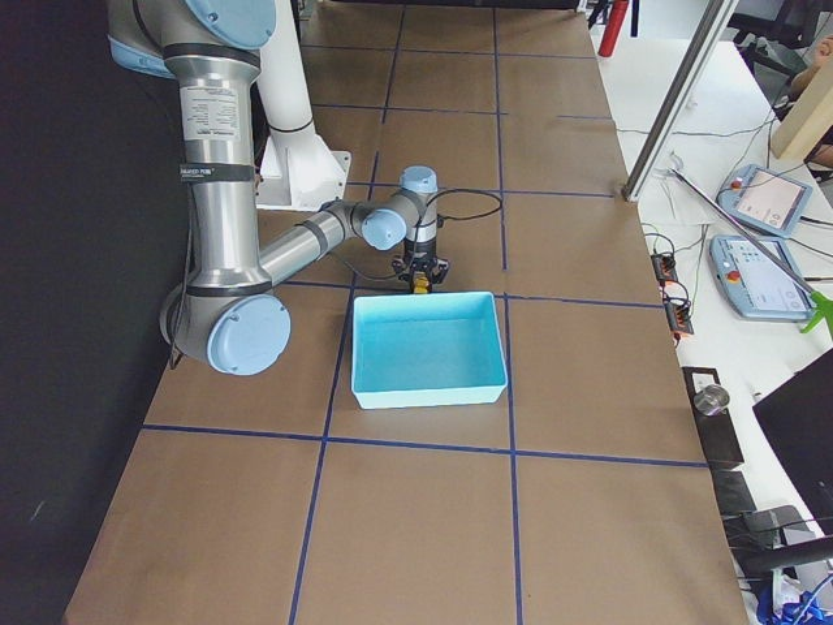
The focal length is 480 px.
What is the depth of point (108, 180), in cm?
98.7
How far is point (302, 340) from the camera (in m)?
1.16
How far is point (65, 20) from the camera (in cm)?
82.8
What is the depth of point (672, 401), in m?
1.07
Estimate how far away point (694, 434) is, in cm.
103.6
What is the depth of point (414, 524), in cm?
93.0
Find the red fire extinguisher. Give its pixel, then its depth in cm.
(607, 46), 209.5 cm
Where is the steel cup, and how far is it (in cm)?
(711, 400), 108.6 cm
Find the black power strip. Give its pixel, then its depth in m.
(677, 311), 1.285 m
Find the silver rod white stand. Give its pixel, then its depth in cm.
(820, 306), 125.0 cm
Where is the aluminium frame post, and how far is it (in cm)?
(715, 20), 101.6 cm
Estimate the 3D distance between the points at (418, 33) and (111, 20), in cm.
166.2
